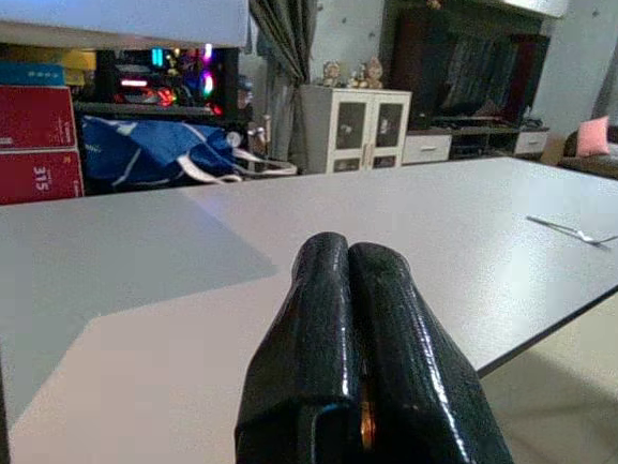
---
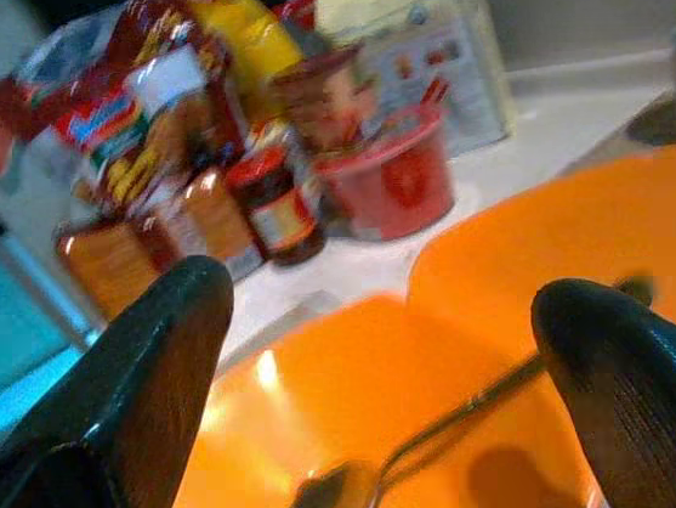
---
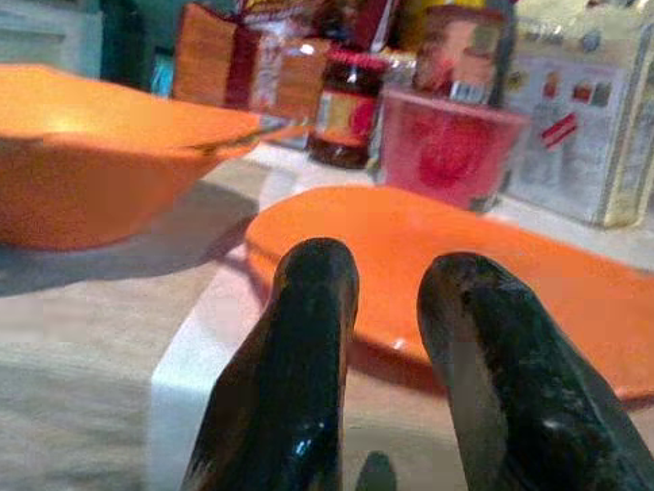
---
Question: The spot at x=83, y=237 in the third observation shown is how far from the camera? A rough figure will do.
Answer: around 236 millimeters

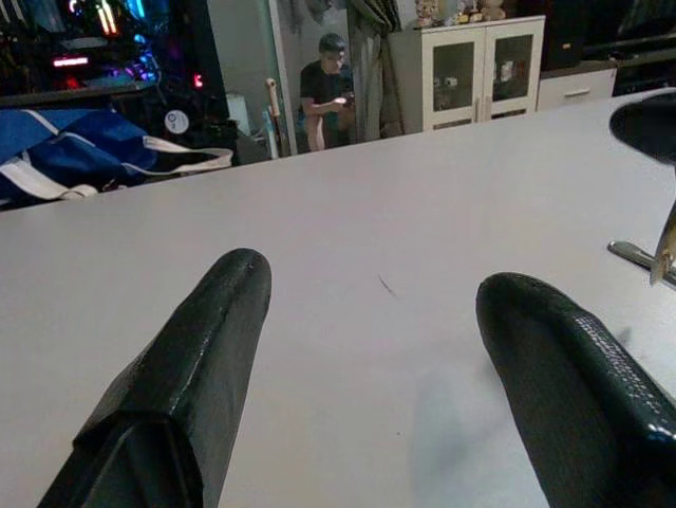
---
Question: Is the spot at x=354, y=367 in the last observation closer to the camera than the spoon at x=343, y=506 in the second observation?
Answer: no

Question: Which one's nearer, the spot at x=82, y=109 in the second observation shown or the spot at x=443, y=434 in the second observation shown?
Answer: the spot at x=443, y=434 in the second observation shown

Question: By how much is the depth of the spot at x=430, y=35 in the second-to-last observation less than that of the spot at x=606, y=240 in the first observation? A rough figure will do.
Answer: 342 millimeters

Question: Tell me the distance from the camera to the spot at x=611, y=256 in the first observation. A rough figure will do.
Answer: around 766 millimeters

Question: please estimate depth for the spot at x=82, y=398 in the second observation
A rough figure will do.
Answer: around 61 millimeters

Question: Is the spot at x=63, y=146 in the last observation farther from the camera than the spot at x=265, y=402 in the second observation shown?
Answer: yes

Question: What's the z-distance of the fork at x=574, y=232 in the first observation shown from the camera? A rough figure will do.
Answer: around 873 millimeters

